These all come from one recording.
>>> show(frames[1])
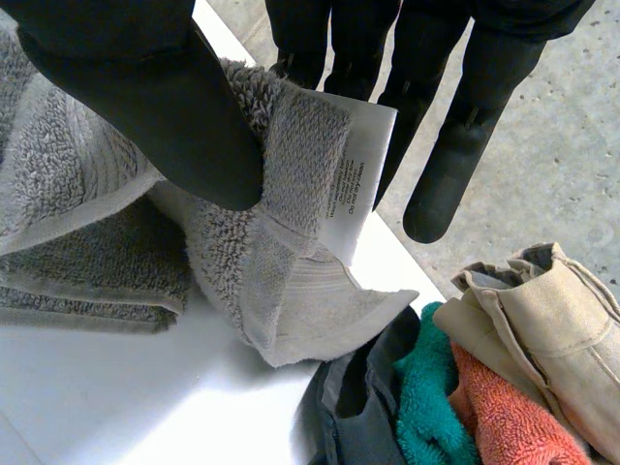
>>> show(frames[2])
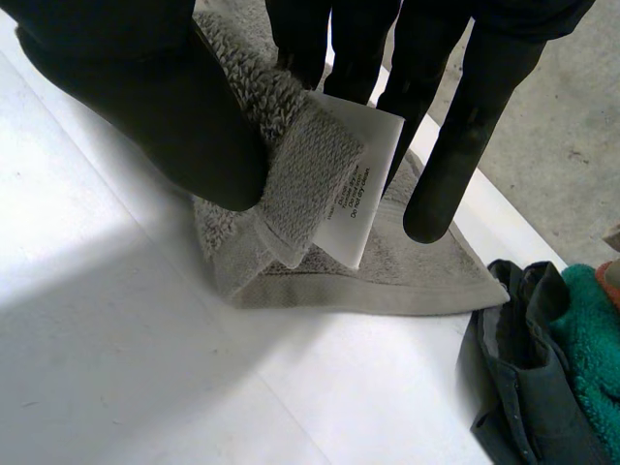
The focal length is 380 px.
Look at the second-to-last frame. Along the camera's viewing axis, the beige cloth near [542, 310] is 18.5 cm out.
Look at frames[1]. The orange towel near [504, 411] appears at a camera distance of 19.8 cm.
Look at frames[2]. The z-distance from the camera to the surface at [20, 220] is 14.5 cm.
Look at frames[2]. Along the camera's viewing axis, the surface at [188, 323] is 16.1 cm out.
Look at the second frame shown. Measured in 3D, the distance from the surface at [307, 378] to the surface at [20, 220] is 13.7 cm.
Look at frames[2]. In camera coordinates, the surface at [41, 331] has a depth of 12.8 cm.
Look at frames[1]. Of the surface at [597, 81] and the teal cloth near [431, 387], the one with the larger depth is the surface at [597, 81].
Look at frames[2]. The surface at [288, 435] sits 16.0 cm from the camera.
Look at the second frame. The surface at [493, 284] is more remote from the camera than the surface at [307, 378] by 13.4 cm.
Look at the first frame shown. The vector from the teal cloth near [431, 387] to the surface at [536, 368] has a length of 6.3 cm.
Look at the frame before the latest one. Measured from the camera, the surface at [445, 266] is 61.6 cm away.
